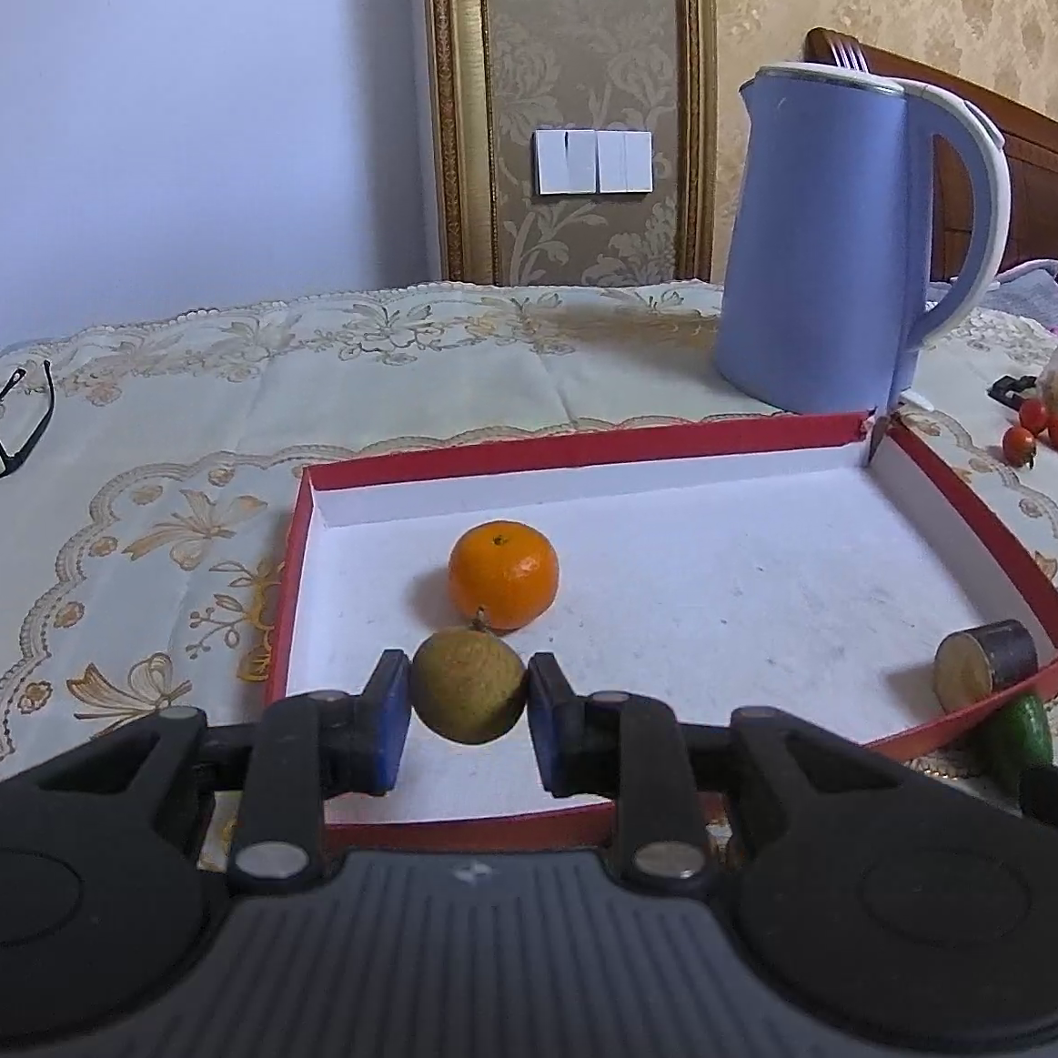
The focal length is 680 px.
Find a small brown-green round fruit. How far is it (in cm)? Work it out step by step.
Pixel: (468, 682)
Endpoints: (467, 628), (467, 744)
Apparent span = 744 − 628 = 116 px
Actual span ≈ 2.4 cm
Depth = focal length × actual span / apparent span = 680 × 2.4 / 116 = 14.1 cm
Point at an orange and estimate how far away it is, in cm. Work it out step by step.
Pixel: (503, 563)
Endpoints: (448, 576), (558, 576)
Apparent span = 558 − 448 = 110 px
Actual span ≈ 4.2 cm
Depth = focal length × actual span / apparent span = 680 × 4.2 / 110 = 26.0 cm
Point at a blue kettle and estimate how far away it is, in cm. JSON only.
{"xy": [827, 321], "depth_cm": 38.3}
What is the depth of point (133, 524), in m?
0.342
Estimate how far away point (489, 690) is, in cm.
13.2
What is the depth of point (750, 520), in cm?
31.9
